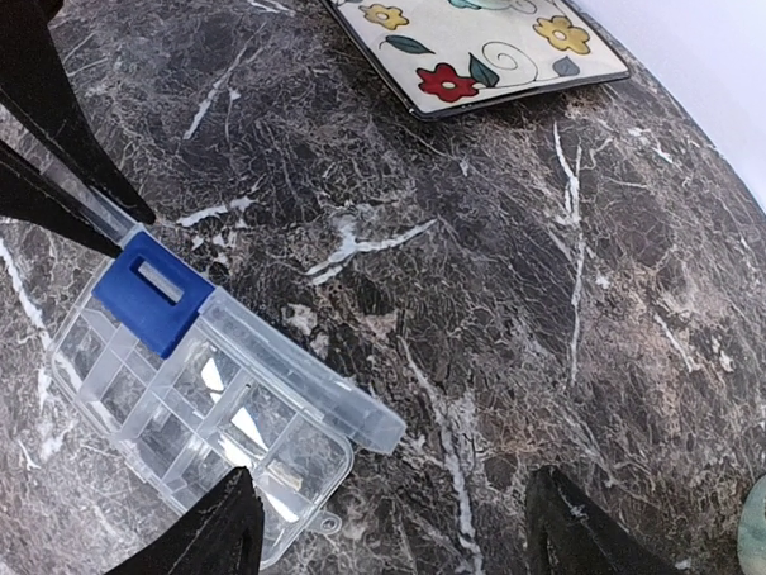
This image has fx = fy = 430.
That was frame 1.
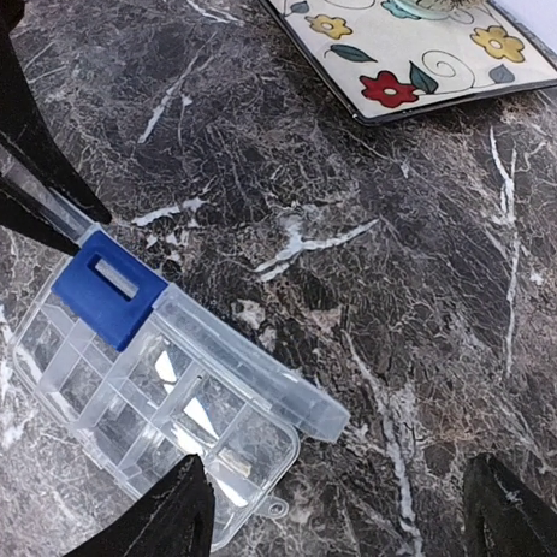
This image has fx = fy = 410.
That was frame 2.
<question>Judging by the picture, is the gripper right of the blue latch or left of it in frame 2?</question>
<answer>right</answer>
